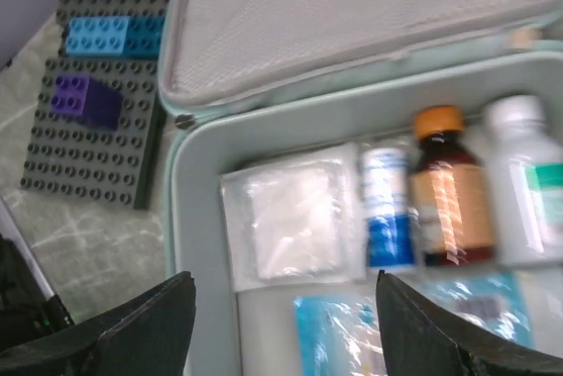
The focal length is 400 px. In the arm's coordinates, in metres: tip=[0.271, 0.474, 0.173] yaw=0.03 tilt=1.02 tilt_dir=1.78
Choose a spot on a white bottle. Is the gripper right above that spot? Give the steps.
White bottle: pixel (537, 204)
Spot straight below the gripper: (348, 280)
Error right in the image: about 0.112 m
Error up in the image: about 0.043 m
Image right, in the arm's axes = (cos(yaw), sin(yaw)) = (cos(0.03), sin(0.03)) = (1.000, 0.030)
Image up, in the arm's axes = (-sin(yaw), cos(yaw)) = (-0.030, 1.000)
Move = error right * image right + error up * image up = 0.112 * (1.000, 0.030) + 0.043 * (-0.030, 1.000) = (0.111, 0.046) m
New position = tip + move = (0.271, 0.474) + (0.111, 0.046) = (0.382, 0.520) m
Distance to move = sqrt(0.111^2 + 0.046^2) = 0.120 m
Lined up (within 0.02 m)? 0.120 >= 0.02, so no
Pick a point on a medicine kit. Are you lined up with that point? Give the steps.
Medicine kit: pixel (278, 78)
Spot straight below the gripper: (348, 280)
Error right in the image: about -0.025 m
Error up in the image: about 0.114 m
Image right, in the arm's axes = (cos(yaw), sin(yaw)) = (cos(0.03), sin(0.03)) = (1.000, 0.030)
Image up, in the arm's axes = (-sin(yaw), cos(yaw)) = (-0.030, 1.000)
Move = error right * image right + error up * image up = -0.025 * (1.000, 0.030) + 0.114 * (-0.030, 1.000) = (-0.028, 0.113) m
New position = tip + move = (0.271, 0.474) + (-0.028, 0.113) = (0.243, 0.587) m
Distance to move = sqrt((-0.028)^2 + 0.113^2) = 0.116 m
Lined up (within 0.02 m)? 0.116 >= 0.02, so no
